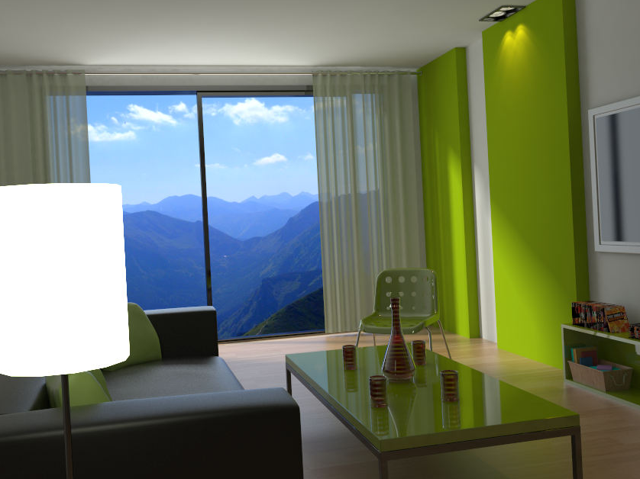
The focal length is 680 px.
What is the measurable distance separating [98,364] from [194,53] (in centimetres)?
480

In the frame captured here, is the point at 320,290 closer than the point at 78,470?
No

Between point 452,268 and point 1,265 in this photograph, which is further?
point 452,268

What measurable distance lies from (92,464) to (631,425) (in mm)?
2853

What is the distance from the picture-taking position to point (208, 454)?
1.86 meters

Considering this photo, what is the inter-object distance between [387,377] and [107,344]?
2002mm

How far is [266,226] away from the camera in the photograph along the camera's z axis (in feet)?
41.9

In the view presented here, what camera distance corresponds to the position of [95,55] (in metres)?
5.68

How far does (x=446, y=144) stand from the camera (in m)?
6.39

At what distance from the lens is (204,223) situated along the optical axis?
255 inches

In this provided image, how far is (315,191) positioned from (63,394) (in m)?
11.3

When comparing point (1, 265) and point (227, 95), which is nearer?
point (1, 265)

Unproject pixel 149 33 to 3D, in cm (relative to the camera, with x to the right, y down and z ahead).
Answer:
(-131, -158, 514)

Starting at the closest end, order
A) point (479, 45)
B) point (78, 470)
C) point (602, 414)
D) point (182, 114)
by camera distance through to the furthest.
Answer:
point (78, 470), point (602, 414), point (479, 45), point (182, 114)

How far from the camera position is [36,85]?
5.92 m

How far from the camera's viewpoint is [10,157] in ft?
19.3

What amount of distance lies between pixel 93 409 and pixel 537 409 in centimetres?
170

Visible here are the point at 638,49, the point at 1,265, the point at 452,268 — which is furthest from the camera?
the point at 452,268

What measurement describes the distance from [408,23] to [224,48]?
1.56 metres

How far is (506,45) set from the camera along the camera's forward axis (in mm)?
5259

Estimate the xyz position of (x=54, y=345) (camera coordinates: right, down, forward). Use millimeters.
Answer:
(-548, 220, 1391)

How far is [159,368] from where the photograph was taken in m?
3.63

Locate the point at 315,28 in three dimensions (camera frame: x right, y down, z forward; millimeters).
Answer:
(-39, -1649, 5251)
